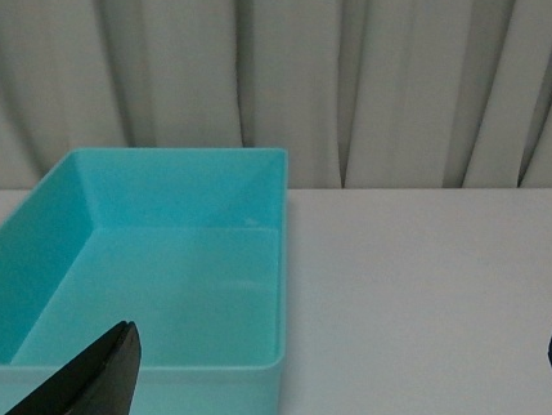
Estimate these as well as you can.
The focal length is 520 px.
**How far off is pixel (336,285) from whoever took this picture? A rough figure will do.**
~21 in

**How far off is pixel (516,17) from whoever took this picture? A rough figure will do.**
~22 in

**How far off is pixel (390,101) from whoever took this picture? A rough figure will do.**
~24 in

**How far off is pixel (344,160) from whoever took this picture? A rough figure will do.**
~26 in

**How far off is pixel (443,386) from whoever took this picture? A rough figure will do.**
~16 in

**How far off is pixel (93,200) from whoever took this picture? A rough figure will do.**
~23 in

